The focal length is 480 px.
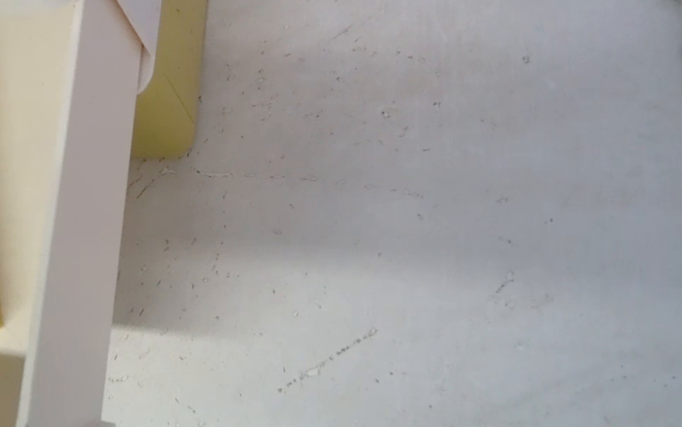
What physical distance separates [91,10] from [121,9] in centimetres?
2.1

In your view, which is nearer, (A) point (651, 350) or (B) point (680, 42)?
(A) point (651, 350)

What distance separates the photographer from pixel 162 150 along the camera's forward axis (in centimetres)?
24.0

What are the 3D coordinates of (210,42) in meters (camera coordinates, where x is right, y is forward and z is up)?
(-0.077, 0.273, 0.095)

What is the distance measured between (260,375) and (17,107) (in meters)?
0.16

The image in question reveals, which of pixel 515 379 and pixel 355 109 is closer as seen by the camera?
pixel 515 379

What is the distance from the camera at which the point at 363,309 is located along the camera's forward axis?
24.8 centimetres

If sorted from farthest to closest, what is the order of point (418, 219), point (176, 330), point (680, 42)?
point (680, 42) > point (418, 219) > point (176, 330)

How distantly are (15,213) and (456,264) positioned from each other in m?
0.20

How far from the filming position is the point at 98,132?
0.14 meters

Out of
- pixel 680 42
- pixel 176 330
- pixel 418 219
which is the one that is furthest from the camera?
pixel 680 42

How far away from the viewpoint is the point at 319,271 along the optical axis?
25.0 cm

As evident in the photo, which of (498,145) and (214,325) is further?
(498,145)

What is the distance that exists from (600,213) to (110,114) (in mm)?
226

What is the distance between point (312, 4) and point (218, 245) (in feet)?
0.46

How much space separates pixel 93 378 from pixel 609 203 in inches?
9.46

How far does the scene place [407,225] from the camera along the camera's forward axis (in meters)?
0.26

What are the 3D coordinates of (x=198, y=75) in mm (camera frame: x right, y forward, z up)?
(-81, 259, 73)

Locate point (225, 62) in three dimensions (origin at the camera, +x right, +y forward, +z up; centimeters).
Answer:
(-6.8, 27.1, 8.3)

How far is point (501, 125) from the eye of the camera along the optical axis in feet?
0.89

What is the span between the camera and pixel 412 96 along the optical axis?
0.27 m

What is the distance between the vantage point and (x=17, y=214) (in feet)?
0.55

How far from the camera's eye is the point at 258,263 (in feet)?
0.82
